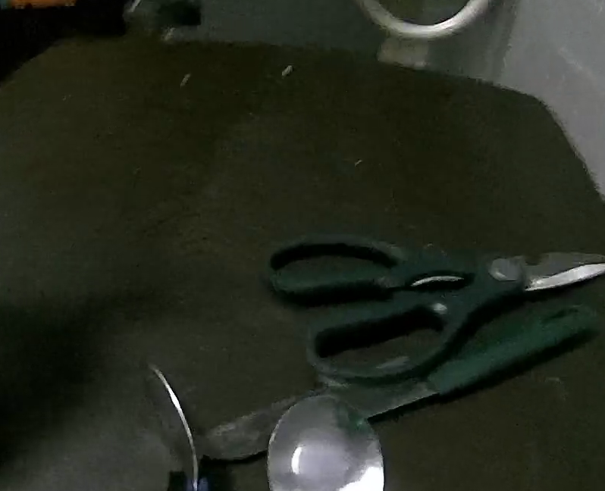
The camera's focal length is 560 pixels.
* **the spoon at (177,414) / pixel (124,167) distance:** 18.6 cm
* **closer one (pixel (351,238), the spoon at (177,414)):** the spoon at (177,414)
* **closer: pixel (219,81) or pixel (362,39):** pixel (219,81)
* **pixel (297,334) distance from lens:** 22.6 cm
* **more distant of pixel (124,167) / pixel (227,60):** pixel (227,60)
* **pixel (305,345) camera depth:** 21.3 cm
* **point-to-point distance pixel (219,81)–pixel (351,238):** 21.9 cm
